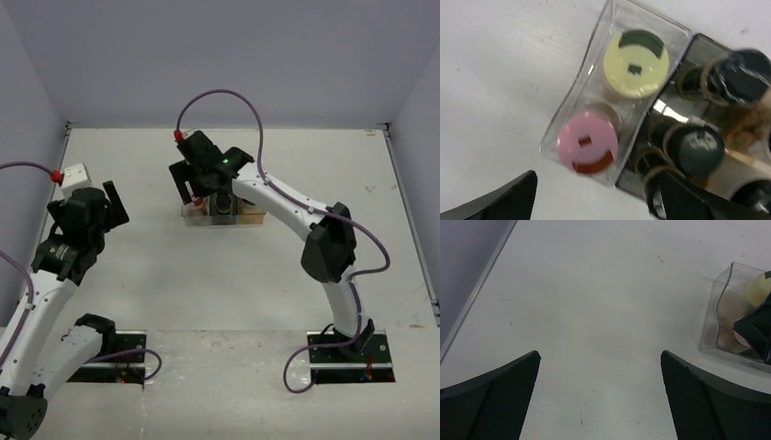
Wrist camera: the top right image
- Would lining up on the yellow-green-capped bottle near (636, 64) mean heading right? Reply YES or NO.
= YES
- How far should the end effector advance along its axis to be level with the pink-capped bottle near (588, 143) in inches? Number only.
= 1.1
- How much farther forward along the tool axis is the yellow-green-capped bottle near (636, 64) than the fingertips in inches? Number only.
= 2.5
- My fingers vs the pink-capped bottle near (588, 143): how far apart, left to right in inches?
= left: 0.3
